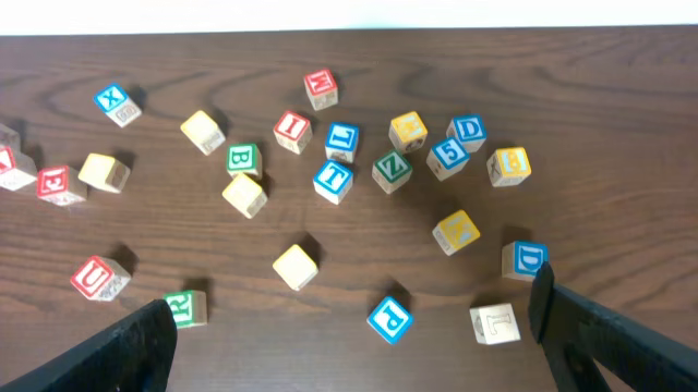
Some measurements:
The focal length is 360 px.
Which of the cube at [390, 319] and the red-edged block at [291, 129] is at the front, depth-wise? Tell me briefly.
The cube, by the look of it.
width of the cube at [390, 319]? Tell me briefly.
Looks like 3.2cm.
How far should the jaws open to grab the red-edged block at [291, 129]? Tell me briefly.
Something like 3.8cm.
So how far away from us is the yellow block at [295, 266] in this picture? Tell me briefly.
Looks like 32.8cm.
To grasp the yellow block at [295, 266], what opening width is needed? Tell me briefly.
Roughly 3.4cm.
